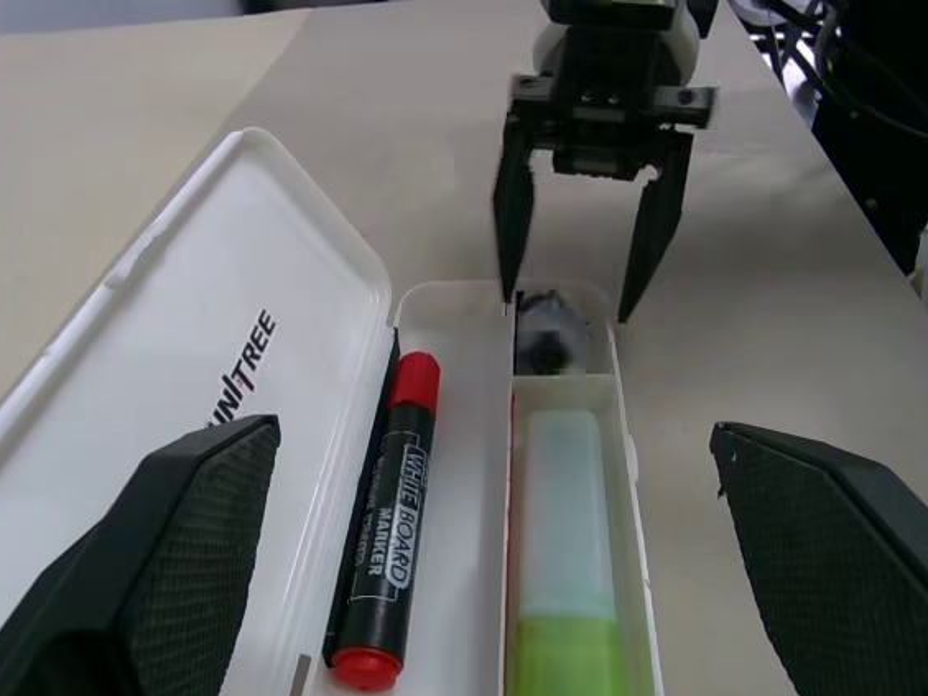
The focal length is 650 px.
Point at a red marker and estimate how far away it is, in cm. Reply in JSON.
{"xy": [372, 640], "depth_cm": 15.9}
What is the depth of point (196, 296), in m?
0.169
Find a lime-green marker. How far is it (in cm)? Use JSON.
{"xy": [570, 686], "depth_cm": 15.8}
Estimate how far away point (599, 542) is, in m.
0.184
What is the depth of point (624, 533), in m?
0.183
